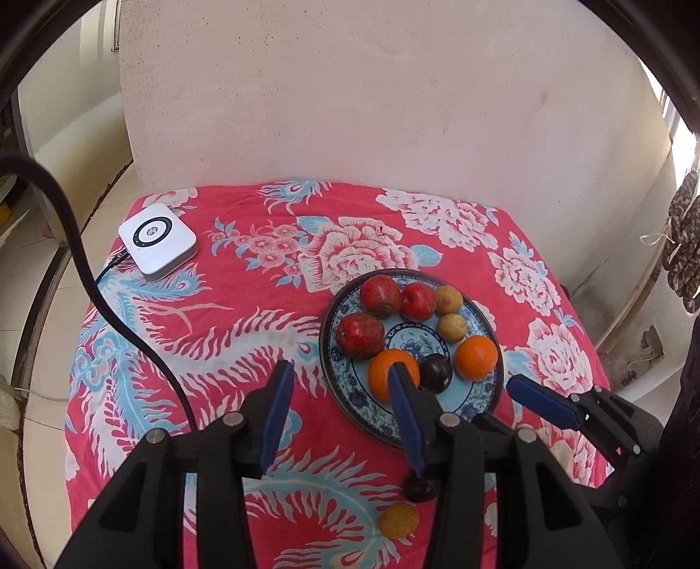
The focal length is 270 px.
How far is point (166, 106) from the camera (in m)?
0.176
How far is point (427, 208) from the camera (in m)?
0.319
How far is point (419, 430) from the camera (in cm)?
7.5
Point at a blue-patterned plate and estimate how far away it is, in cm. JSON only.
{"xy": [465, 398], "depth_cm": 17.4}
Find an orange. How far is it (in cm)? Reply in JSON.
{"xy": [477, 354], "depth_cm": 16.6}
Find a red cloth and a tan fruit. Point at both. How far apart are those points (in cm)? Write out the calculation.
Red cloth: at (278, 247), depth ≈ 23.6 cm
Tan fruit: at (448, 299), depth ≈ 20.0 cm
Offset across the image ≈ 14.9 cm
Depth offset = 23.6 - 20.0 = 3.6 cm
Total distance = √(offset across the image² + depth offset²) = √(14.9² + 3.6²) = 15.3 cm
